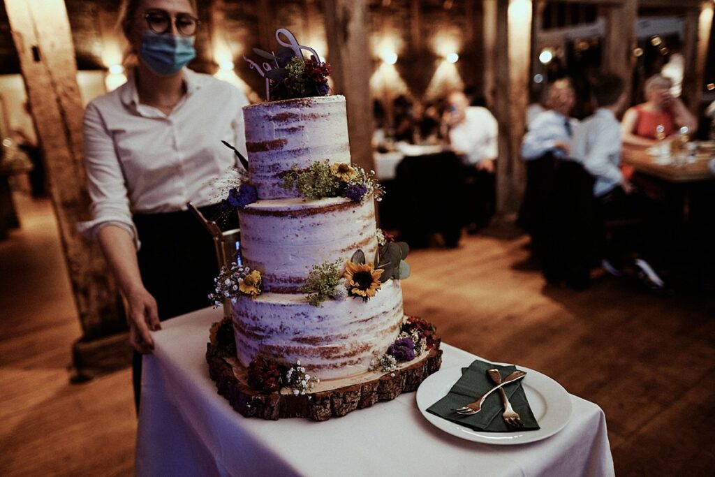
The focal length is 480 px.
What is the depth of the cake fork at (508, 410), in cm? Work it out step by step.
Edges: (489, 369), (516, 428)
Actual span ≈ 14.4 cm
Span in the image = √((516 − 489)² + (428 − 369)²) = 65 px
Distance = focal length × actual span ÷ span in the image = 480 × 14.4 ÷ 65 = 106.3 cm
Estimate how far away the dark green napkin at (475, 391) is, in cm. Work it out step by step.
Edges: (426, 410), (540, 427)
Actual span ≈ 26.8 cm
Span in the image = √((540 − 426)² + (427 − 410)²) = 115 px
Distance = focal length × actual span ÷ span in the image = 480 × 26.8 ÷ 115 = 111.9 cm
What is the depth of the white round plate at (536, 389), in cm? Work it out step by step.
Edges: (417, 407), (572, 404)
Actual span ≈ 35.6 cm
Span in the image = √((572 − 417)² + (407 − 404)²) = 155 px
Distance = focal length × actual span ÷ span in the image = 480 × 35.6 ÷ 155 = 110.2 cm
